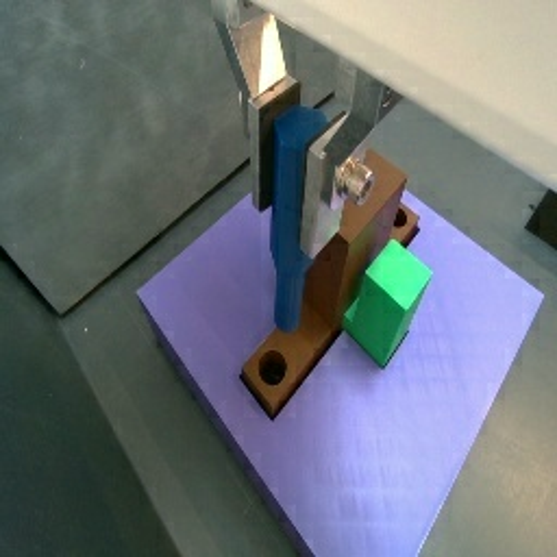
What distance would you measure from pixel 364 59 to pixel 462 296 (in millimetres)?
237

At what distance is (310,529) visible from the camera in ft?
0.634

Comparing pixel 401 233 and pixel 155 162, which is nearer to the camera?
pixel 401 233

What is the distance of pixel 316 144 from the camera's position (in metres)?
0.113

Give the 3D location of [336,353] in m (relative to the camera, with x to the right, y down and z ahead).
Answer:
(0.046, 0.039, 0.243)

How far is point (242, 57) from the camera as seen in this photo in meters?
0.118

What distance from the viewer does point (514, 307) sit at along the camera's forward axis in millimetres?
260

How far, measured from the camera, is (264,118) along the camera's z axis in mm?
127

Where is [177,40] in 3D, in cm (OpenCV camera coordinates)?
(-10.1, -19.3, 36.2)

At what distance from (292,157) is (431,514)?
0.576 ft

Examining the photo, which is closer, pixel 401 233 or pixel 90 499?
pixel 90 499

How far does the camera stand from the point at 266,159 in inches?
5.36

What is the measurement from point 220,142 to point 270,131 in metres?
0.279

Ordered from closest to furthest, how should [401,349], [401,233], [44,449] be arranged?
[44,449] → [401,349] → [401,233]

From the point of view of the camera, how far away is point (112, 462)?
0.791 ft

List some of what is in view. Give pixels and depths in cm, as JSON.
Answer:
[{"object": "slender blue rod-like peg", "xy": [290, 214], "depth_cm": 13.8}]

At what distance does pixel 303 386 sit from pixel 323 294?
0.048 meters

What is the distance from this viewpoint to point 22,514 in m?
0.151
